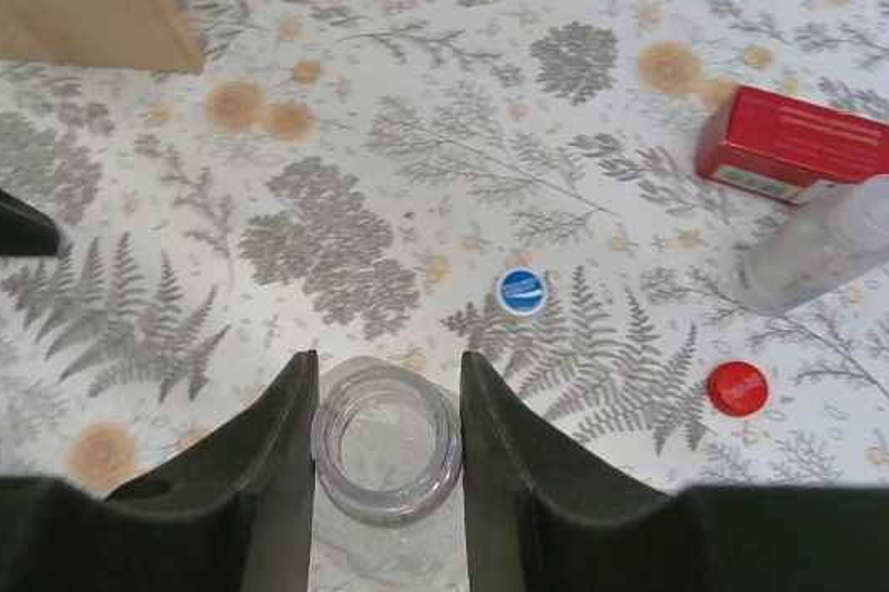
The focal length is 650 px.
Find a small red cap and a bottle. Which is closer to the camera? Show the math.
Small red cap: at (737, 382), depth ≈ 35.1 cm
Bottle: at (851, 229), depth ≈ 27.6 cm
Depths: 27.6 < 35.1
Closer: bottle
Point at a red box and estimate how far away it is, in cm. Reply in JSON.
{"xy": [770, 145], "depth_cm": 35.1}
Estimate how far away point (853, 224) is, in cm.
27.5
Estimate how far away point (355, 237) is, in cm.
40.5
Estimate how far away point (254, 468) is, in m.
0.08
